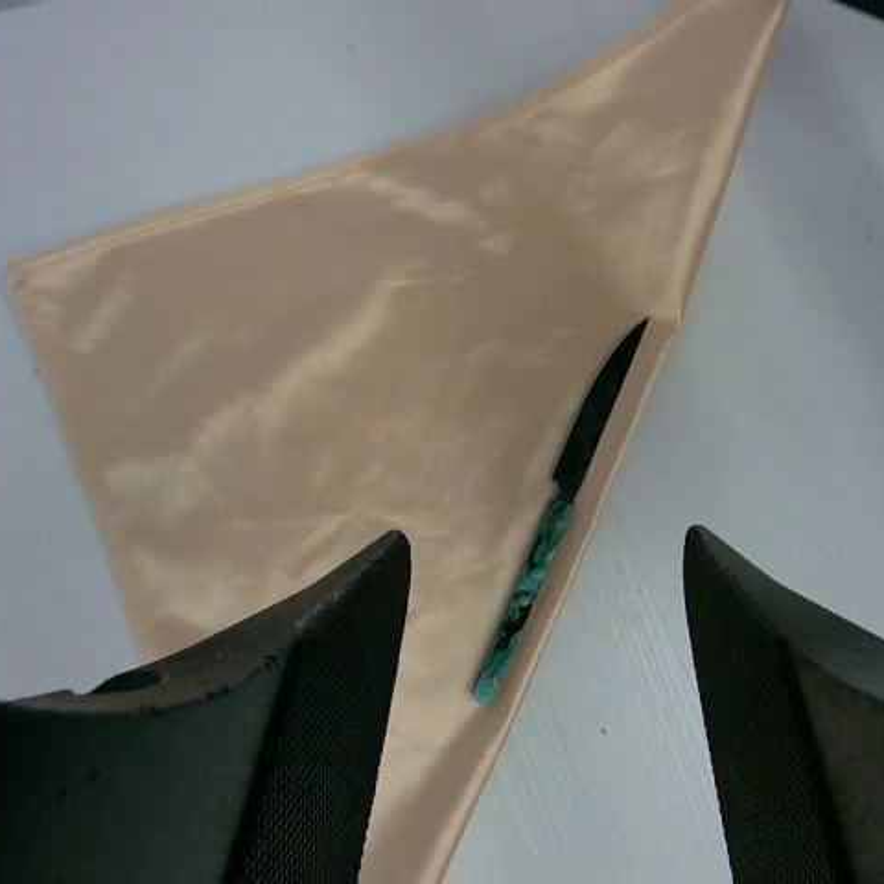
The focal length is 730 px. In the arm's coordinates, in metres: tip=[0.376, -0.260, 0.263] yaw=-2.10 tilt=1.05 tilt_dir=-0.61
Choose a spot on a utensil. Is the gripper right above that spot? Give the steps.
Utensil: at (557, 525)
Spot straight below the gripper: (482, 555)
Error right in the image ≈ 0.041 m
Error up in the image ≈ 0.016 m
Image right, in the arm's axes = (cos(yaw), sin(yaw)) = (cos(-2.10), sin(-2.10)) = (-0.505, -0.863)
Image up, in the arm's axes = (-sin(yaw), cos(yaw)) = (0.863, -0.505)
Move = error right · image right + error up · image up = 0.041 · (-0.505, -0.863) + 0.016 · (0.863, -0.505) = (-0.007, -0.043) m
Target = tip + move = (0.376, -0.260) + (-0.007, -0.043) = (0.369, -0.303) m
Length of the move = √((-0.007)² + (-0.043)²) = 0.044 m
Lined up (within 0.02 m)? 0.044 ≥ 0.02, so no
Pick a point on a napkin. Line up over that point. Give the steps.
Napkin: at (356, 369)
Spot straight below the gripper: (482, 555)
Error right in the image ≈ -0.071 m
Error up in the image ≈ 0.101 m
Image right, in the arm's axes = (cos(yaw), sin(yaw)) = (cos(-2.10), sin(-2.10)) = (-0.505, -0.863)
Image up, in the arm's axes = (-sin(yaw), cos(yaw)) = (0.863, -0.505)
Move = error right · image right + error up · image up = -0.071 · (-0.505, -0.863) + 0.101 · (0.863, -0.505) = (0.123, 0.010) m
Target = tip + move = (0.376, -0.260) + (0.123, 0.010) = (0.499, -0.250) m
Length of the move = √(0.123² + 0.010²) = 0.123 m
Lined up before moving (within 0.02 m)? 0.123 ≥ 0.02, so no
